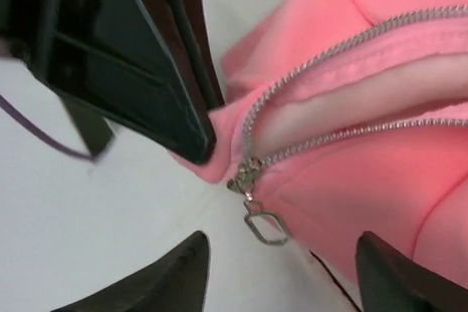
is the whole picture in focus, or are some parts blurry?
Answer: some parts are blurry
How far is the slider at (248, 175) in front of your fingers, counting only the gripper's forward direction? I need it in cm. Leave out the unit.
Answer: 2.9
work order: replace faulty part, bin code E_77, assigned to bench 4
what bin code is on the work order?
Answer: E_77
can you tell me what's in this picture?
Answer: a close-up of a pink fabric item with a partly open metal zipper, with dark gripper parts around it on a pale surface.
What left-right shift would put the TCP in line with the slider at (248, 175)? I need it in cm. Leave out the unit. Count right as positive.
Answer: -1.4
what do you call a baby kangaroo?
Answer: a joey
